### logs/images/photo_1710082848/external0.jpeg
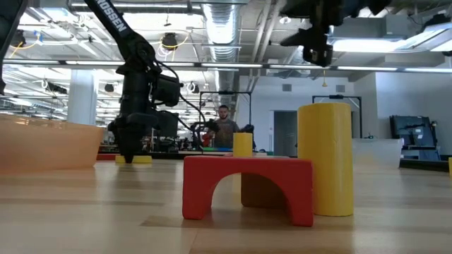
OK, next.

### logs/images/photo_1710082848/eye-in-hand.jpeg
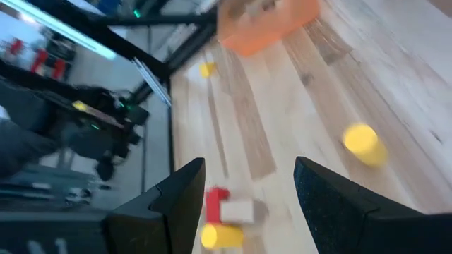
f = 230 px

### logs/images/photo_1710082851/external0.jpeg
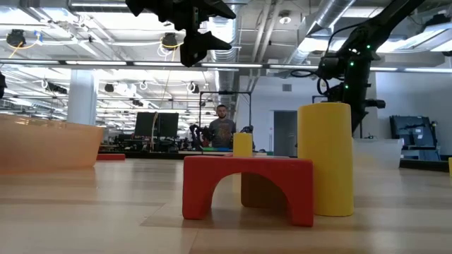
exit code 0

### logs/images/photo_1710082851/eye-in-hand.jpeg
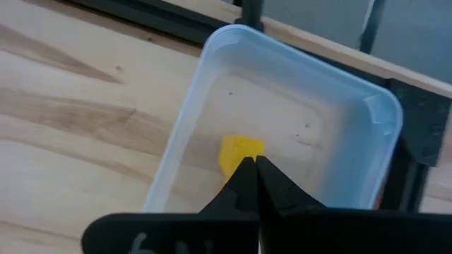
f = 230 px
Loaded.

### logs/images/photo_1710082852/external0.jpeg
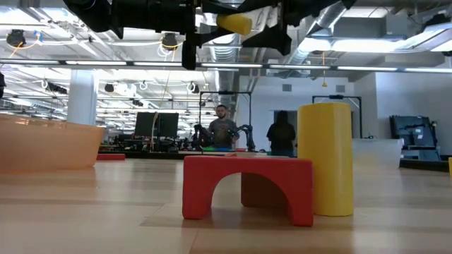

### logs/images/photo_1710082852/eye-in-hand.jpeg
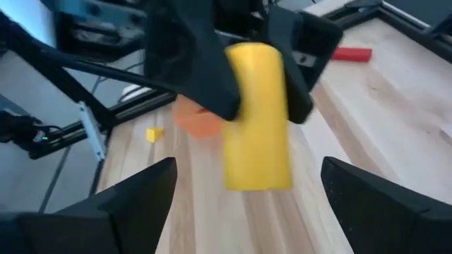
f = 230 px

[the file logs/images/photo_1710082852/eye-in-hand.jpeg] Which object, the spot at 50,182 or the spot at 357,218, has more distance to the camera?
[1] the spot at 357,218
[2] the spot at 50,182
2

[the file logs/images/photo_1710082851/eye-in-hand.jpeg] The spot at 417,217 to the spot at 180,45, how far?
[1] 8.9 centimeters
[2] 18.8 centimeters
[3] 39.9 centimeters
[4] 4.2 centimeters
2

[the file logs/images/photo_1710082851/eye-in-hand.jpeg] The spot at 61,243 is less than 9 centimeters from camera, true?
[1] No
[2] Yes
1

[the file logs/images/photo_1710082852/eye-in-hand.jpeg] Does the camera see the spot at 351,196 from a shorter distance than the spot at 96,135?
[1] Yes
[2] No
1

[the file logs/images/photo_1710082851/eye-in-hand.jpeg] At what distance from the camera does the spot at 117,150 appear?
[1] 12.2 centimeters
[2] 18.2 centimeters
2

